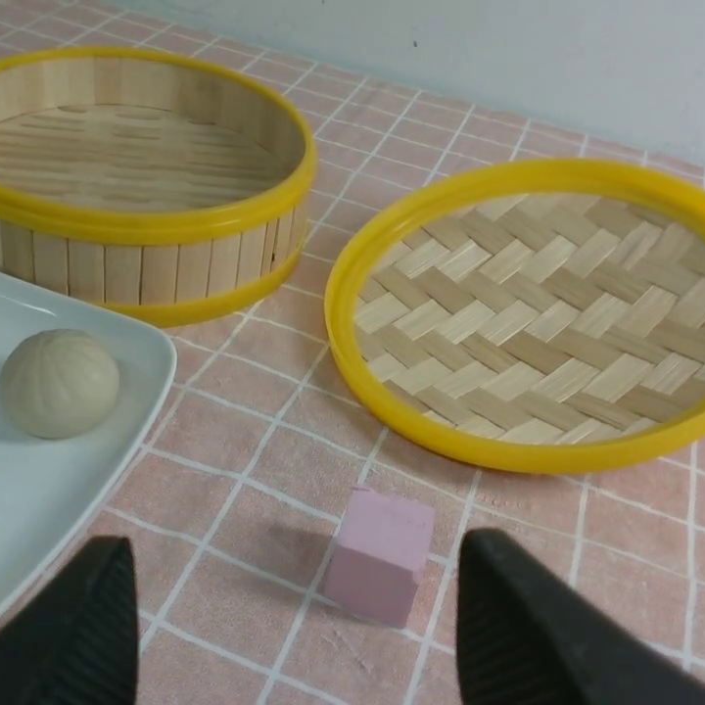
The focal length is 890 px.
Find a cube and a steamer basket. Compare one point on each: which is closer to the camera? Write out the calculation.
Cube: at (378, 561), depth ≈ 32.8 cm
Steamer basket: at (120, 158), depth ≈ 56.8 cm
Compare the depths: 32.8 < 56.8
Answer: cube
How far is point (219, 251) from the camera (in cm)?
46.2
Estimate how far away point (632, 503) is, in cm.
41.4
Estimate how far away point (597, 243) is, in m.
0.500
